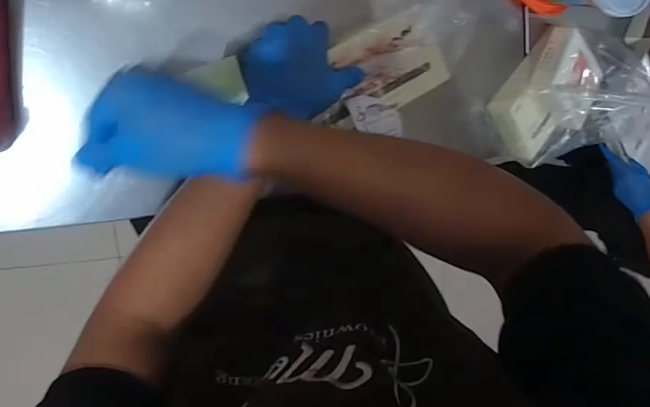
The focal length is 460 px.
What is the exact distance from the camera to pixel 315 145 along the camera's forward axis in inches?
10.87

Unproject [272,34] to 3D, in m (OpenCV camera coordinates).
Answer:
(-0.053, -0.177, 0.459)

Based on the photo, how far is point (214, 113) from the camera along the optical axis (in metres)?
0.265

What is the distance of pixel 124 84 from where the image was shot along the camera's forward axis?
0.908ft

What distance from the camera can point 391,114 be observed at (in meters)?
0.525

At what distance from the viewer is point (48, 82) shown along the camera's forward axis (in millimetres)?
422

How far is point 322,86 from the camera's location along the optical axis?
456mm

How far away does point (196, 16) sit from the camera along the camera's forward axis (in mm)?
471

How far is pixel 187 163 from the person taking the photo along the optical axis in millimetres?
278

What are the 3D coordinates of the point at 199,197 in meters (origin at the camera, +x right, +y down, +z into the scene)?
(-0.101, -0.004, 0.365)

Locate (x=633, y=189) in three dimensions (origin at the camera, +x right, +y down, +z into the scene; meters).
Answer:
(0.628, -0.001, 0.780)

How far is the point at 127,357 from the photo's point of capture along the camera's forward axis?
0.301m
